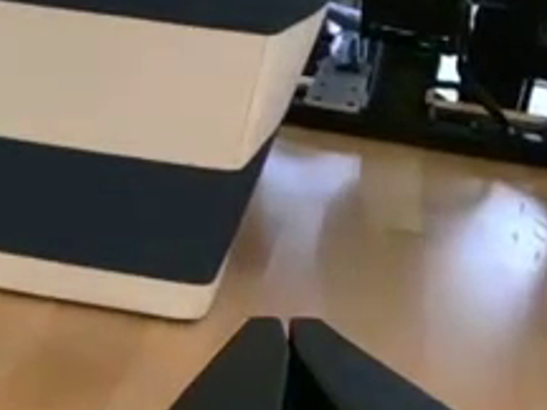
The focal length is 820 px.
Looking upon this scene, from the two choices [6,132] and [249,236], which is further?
[249,236]

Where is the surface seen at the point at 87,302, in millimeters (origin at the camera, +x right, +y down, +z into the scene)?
(-100, 52, 428)

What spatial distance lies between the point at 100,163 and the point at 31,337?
0.094 m

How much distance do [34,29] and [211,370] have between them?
306 millimetres

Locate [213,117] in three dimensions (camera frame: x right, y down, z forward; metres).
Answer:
(-0.028, -0.040, 0.376)

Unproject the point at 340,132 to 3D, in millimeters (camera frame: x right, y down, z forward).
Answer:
(58, -65, 756)

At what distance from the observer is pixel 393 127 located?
749 mm

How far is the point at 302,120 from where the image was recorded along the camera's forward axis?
755 mm

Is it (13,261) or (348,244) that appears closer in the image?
(13,261)

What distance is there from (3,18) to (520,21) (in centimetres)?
79.5

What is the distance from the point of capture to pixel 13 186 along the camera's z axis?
0.400 metres

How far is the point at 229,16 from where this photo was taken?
0.353m

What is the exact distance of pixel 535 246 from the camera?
0.585m

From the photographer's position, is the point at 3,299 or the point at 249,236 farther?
the point at 249,236

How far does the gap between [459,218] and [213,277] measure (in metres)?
0.252

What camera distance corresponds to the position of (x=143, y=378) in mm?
381

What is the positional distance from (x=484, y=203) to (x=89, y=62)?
1.241 feet

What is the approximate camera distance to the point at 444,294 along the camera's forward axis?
0.503 meters

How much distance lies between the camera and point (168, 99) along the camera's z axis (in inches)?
14.69

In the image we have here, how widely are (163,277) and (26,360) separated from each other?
0.080 meters

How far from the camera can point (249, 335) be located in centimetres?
9.7
